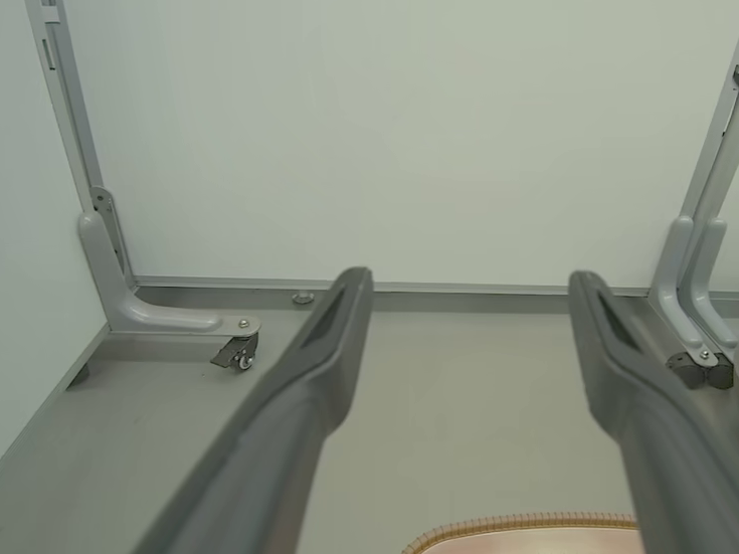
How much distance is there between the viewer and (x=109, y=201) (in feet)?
2.66

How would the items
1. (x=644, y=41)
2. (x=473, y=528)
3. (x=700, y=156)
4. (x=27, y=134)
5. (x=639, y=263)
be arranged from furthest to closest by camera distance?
(x=639, y=263)
(x=700, y=156)
(x=644, y=41)
(x=27, y=134)
(x=473, y=528)

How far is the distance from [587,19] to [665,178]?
301mm

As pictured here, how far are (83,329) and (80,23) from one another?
401mm

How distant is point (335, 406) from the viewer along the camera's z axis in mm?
90

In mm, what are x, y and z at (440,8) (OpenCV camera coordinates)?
(96, -367, 651)

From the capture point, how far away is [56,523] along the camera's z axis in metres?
0.62

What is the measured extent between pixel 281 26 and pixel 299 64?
0.05 meters

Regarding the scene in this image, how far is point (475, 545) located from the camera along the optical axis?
1.472ft

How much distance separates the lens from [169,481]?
0.66m

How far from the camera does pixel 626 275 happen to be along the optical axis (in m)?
0.86

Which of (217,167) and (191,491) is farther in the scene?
(217,167)

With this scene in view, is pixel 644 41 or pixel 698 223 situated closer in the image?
pixel 644 41

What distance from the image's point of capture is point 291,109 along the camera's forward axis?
28.94 inches

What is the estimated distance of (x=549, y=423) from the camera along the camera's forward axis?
2.326 feet

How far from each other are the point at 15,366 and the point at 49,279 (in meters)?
0.11

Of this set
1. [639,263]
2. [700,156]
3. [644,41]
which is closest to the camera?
[644,41]

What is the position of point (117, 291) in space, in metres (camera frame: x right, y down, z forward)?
(-0.350, 0.019, 0.759)

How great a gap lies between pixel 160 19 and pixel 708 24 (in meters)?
0.77

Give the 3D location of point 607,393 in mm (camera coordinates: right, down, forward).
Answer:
(41, 20, 81)

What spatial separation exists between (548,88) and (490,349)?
1.451 ft

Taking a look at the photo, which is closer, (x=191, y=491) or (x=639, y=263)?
(x=191, y=491)

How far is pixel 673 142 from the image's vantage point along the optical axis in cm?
72.9
